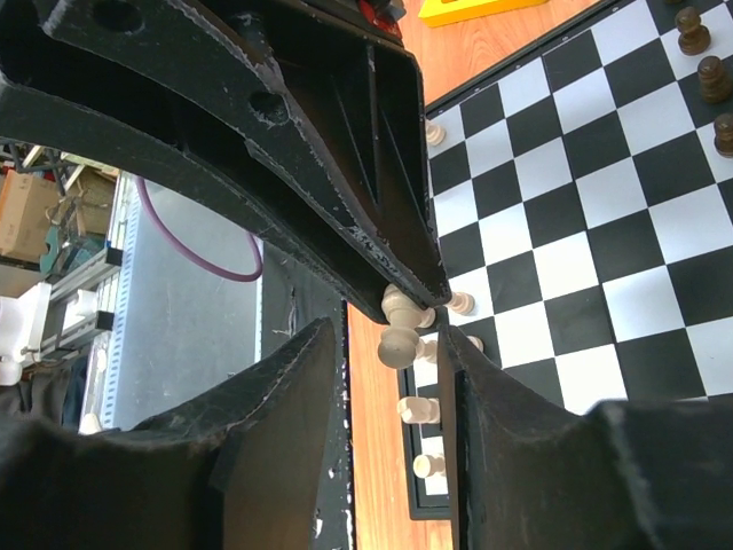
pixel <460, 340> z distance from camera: 12.1 centimetres
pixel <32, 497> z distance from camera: 3.7 centimetres
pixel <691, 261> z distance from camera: 24.8 centimetres
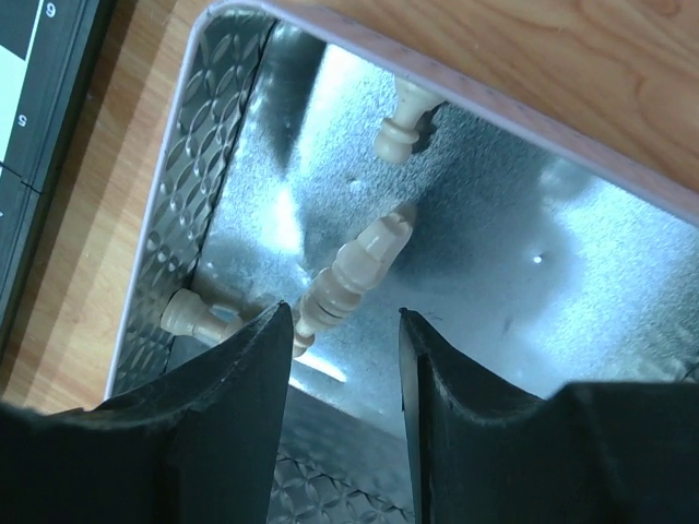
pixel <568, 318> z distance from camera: 15.6 centimetres
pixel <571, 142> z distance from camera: 10.5 centimetres
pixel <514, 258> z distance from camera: 15.1 centimetres
